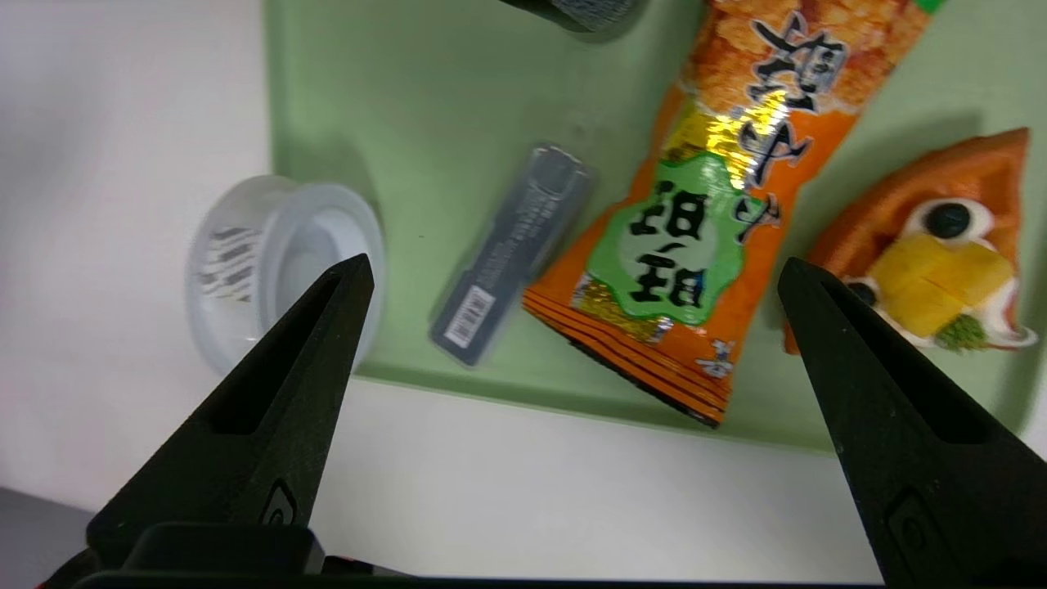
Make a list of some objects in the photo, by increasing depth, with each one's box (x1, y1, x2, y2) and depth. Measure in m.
- orange snack packet: [524, 0, 943, 426]; 0.216 m
- clear plastic container: [185, 176, 385, 375]; 0.220 m
- green tray: [267, 0, 1047, 450]; 0.284 m

